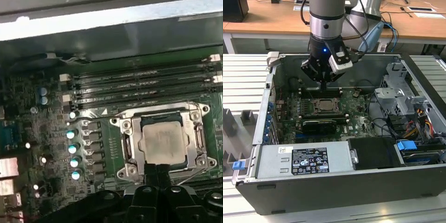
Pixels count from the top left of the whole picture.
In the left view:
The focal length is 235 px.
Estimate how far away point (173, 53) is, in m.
0.239
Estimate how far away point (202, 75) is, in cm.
23.7
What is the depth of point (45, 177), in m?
0.239
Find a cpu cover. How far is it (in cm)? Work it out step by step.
Pixel: (196, 138)
Edges: (122, 148), (204, 137)
Size in the image = √((204 − 122)² + (148 − 137)²) = 83 px
Real size ≈ 8.3 cm
Distance from the camera = focal length × real size ÷ size in the image = 235 × 8.3 ÷ 83 = 23.5 cm
